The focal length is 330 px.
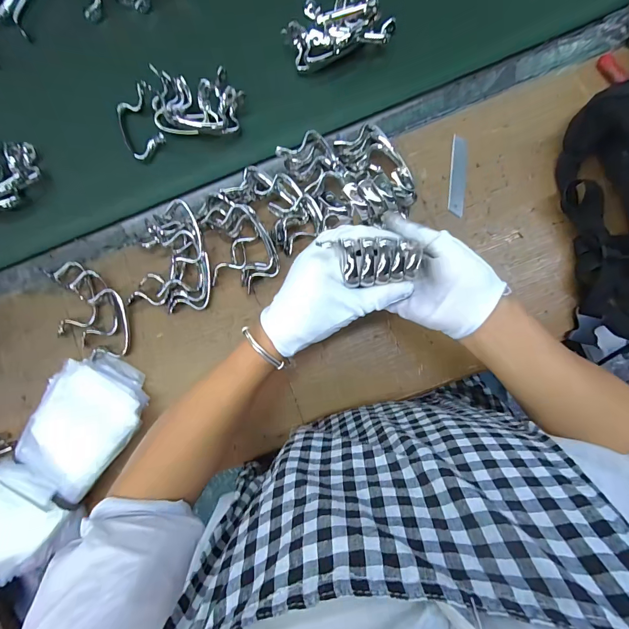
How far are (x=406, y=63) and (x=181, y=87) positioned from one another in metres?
0.614

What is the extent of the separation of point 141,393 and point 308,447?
26.3cm

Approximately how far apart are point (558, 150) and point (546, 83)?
0.097 metres

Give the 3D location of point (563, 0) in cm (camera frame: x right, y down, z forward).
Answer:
(44.5, -56.3, 59.6)

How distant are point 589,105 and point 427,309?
31.1 centimetres

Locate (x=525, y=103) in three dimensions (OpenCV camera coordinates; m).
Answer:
(0.273, -0.272, 0.429)

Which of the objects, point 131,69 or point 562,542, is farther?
point 131,69

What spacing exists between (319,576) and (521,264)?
1.310 feet

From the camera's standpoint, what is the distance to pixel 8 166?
0.439m

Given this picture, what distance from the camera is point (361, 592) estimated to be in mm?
149

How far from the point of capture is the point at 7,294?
1.450ft

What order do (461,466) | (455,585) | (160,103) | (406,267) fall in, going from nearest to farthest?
(455,585) → (461,466) → (406,267) → (160,103)

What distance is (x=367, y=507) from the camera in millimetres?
200

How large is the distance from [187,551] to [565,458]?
10.36 inches

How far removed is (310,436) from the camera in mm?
284

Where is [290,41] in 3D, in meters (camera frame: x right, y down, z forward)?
(-0.031, -0.358, 0.437)

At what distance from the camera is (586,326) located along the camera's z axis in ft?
1.261

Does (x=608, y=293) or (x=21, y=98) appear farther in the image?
(x=21, y=98)

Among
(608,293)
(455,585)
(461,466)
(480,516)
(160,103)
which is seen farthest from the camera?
(160,103)

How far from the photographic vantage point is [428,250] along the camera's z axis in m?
0.290

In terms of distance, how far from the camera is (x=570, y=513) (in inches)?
6.78

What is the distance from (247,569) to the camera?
7.26 inches

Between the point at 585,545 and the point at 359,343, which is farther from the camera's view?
the point at 359,343
